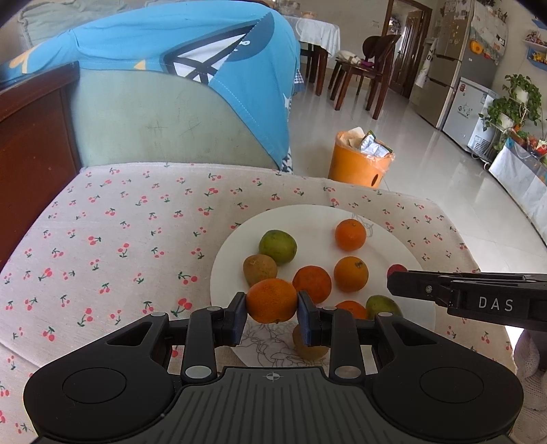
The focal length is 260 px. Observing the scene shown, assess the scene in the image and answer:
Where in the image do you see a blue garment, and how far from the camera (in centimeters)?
[191,51], 22.3 centimeters

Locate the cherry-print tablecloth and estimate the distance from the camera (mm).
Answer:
(119, 239), 229 mm

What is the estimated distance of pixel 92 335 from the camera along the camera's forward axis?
6.02 inches

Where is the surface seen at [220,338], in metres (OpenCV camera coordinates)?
(-0.023, 0.043, 0.100)

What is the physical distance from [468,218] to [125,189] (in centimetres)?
143.3

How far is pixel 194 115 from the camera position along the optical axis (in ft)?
0.93

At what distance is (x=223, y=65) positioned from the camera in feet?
0.78

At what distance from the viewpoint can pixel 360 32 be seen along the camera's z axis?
3116 millimetres

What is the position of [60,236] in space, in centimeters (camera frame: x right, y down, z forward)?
(-24.0, 0.0, 21.2)

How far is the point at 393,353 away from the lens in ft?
0.22

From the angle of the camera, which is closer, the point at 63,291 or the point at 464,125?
the point at 63,291

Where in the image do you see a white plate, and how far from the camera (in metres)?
(307,217), 0.277 metres

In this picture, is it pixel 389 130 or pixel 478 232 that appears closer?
pixel 478 232

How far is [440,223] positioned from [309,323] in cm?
33.6

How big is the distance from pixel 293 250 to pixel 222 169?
0.17 meters

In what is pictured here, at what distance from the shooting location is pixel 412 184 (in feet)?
3.79

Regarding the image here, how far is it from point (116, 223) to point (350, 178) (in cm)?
66.4

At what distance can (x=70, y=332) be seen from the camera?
5.83 inches

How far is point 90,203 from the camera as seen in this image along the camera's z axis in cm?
25.6

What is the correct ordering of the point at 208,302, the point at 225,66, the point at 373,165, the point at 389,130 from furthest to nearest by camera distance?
the point at 389,130, the point at 373,165, the point at 225,66, the point at 208,302
